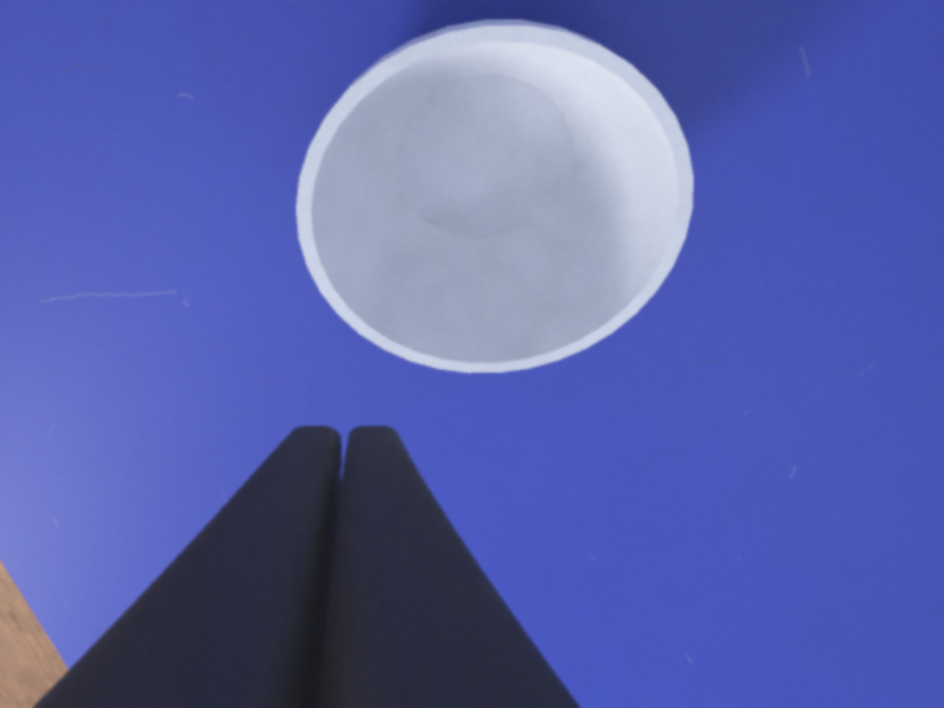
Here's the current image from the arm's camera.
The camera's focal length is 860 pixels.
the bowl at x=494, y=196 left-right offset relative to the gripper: right by 0.029m
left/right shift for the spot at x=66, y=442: left by 0.097m
